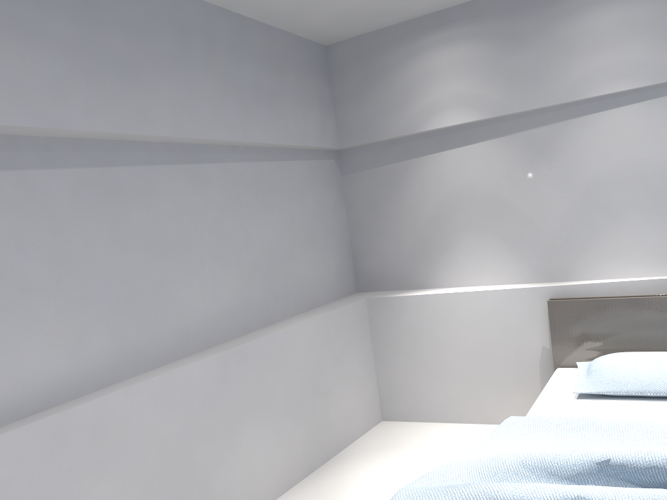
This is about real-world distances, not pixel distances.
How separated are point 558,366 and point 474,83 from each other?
6.10ft

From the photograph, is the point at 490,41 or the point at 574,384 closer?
the point at 574,384

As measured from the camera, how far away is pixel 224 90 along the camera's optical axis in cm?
318

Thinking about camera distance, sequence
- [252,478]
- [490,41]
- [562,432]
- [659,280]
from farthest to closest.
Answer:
[490,41] → [659,280] → [252,478] → [562,432]

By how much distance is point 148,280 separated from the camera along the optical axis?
2.79 m

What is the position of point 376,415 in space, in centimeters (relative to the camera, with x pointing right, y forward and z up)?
(30, 411, -117)

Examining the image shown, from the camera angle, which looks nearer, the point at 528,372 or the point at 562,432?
the point at 562,432

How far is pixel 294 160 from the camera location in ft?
12.8

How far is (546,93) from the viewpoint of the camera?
3523mm

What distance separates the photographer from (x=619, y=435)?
234cm

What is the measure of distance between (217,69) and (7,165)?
1281 millimetres

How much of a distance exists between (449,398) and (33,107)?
9.94ft

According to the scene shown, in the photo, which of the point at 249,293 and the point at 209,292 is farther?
the point at 249,293

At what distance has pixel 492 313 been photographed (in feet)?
12.3

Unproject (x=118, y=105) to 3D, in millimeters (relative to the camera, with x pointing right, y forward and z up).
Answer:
(-949, 2553, 638)

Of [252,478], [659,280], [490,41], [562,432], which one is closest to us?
[562,432]

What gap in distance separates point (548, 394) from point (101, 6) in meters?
2.87

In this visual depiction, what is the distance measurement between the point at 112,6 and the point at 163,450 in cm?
200

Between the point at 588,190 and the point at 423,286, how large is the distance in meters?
1.28

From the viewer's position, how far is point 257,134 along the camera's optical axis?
134 inches

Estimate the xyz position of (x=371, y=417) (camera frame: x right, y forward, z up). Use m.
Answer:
(0.27, 4.05, -1.18)

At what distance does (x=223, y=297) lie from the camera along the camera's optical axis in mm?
3215

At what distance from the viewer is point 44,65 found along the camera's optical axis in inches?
88.9
